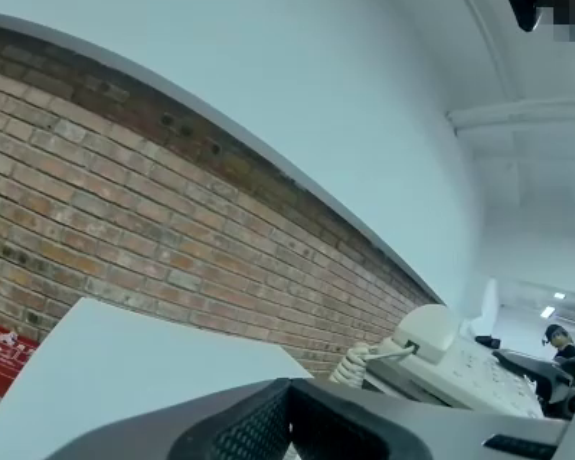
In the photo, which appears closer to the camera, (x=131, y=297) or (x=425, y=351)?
(x=425, y=351)

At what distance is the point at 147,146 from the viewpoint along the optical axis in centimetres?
62.5

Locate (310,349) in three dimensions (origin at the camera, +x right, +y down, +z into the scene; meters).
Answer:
(0.122, 0.615, 1.005)

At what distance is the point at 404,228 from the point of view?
1165mm

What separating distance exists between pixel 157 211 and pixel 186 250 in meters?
0.159

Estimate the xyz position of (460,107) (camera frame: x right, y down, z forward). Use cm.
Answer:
(166.7, -128.8, 174.7)

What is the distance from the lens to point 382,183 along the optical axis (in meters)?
1.038

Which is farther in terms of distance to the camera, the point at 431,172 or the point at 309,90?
the point at 431,172

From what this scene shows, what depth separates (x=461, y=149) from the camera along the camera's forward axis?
5.716ft

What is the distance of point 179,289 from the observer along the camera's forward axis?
2.228 feet

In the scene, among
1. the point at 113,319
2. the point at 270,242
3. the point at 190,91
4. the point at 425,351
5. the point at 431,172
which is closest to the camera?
the point at 425,351

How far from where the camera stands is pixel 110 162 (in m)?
0.564

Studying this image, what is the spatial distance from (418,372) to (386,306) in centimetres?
143.0

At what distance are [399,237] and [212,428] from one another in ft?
4.179

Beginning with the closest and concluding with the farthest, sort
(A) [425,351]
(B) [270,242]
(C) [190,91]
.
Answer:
(A) [425,351] → (C) [190,91] → (B) [270,242]

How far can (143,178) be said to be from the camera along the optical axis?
2.041ft

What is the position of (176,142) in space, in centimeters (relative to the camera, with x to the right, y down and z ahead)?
(-36.0, -30.1, 67.3)

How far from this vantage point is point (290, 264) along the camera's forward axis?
0.924 metres

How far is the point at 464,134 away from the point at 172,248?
2.415 meters

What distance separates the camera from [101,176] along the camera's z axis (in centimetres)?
55.2

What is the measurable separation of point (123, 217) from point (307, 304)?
0.830m

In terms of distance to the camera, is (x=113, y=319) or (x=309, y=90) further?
(x=309, y=90)

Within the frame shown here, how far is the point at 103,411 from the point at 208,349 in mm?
395
